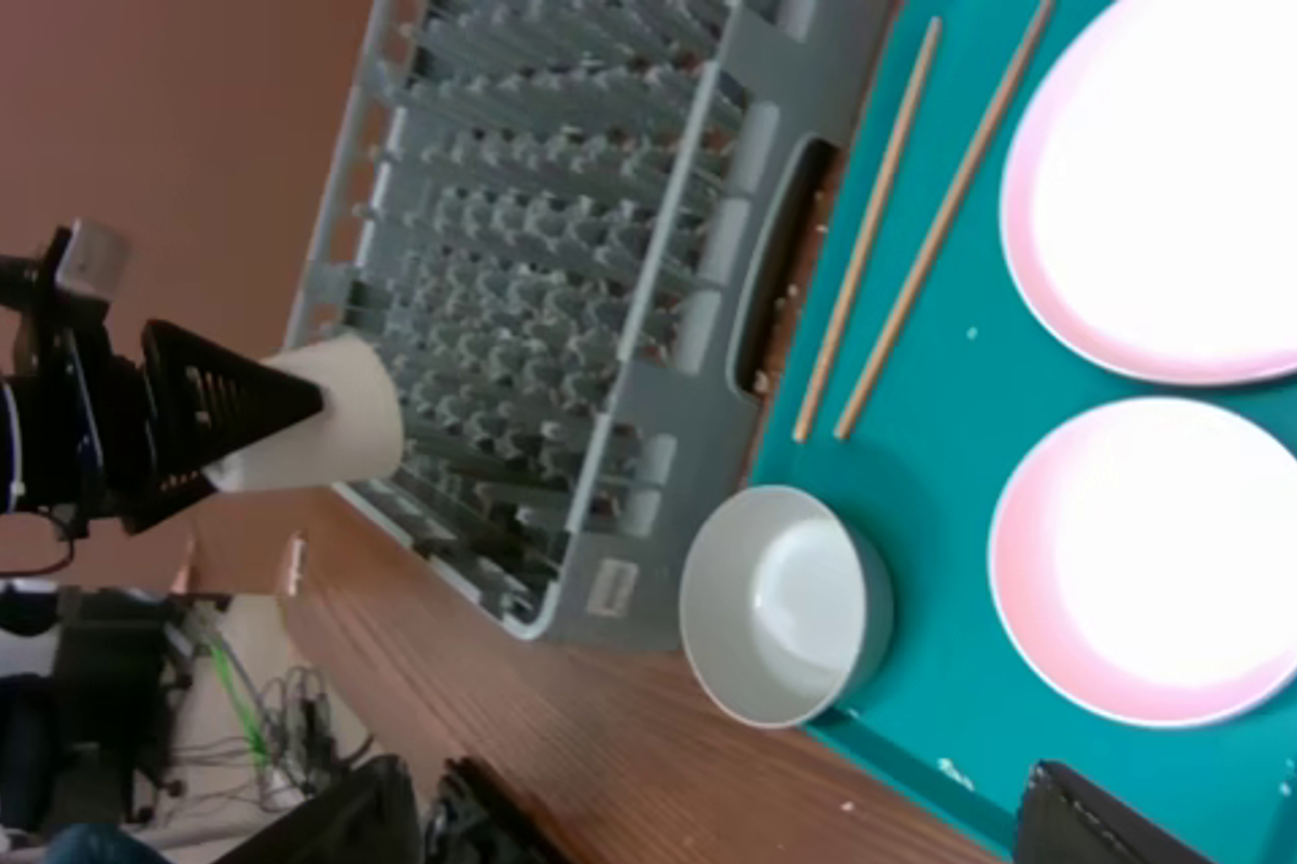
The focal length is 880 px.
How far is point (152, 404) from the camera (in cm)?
36.5
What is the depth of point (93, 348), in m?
0.364
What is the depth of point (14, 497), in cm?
35.3
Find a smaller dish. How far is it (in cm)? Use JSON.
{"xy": [1162, 526], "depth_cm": 35.1}
